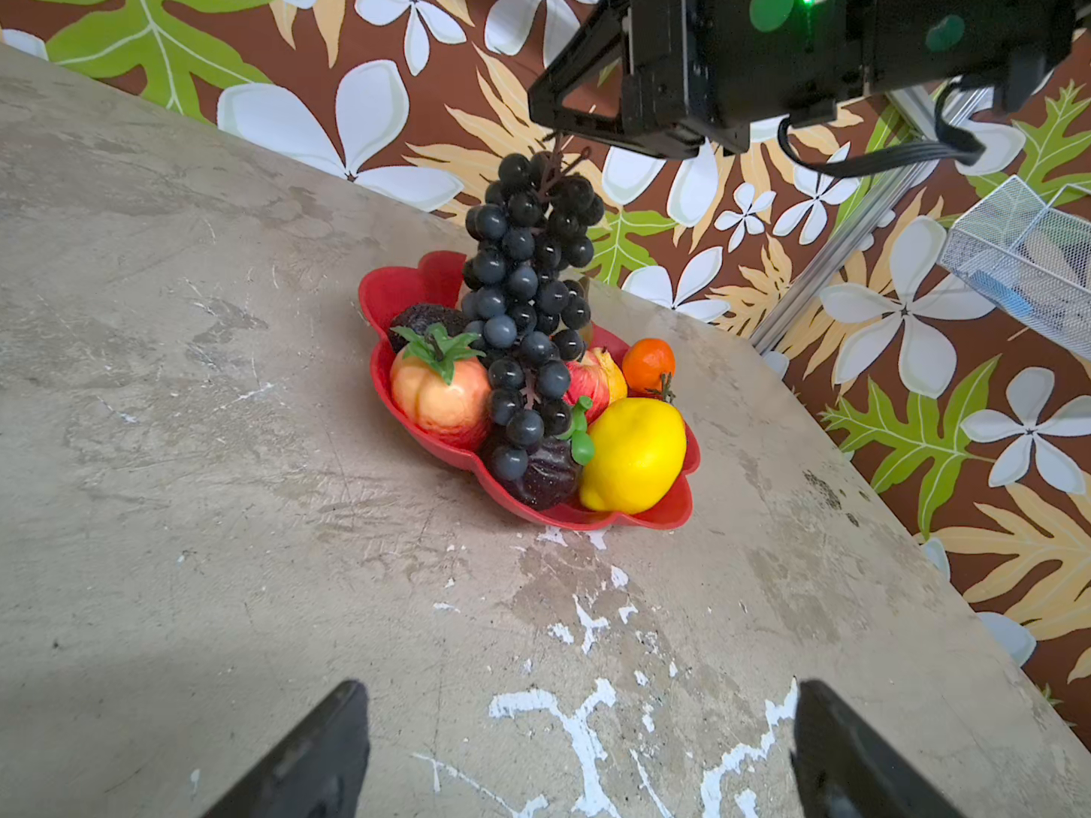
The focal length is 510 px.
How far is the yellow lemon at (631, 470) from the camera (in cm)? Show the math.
True size ≈ 7.0 cm
Edges: (625, 512), (644, 397)
Apparent size = √((644 - 625)² + (512 - 397)²) = 117 px
Distance = focal length · true size / apparent size = 510 · 7.0 / 117 = 30.5 cm
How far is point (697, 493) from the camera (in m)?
0.448
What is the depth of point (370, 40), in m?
0.467
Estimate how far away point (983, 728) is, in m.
0.439
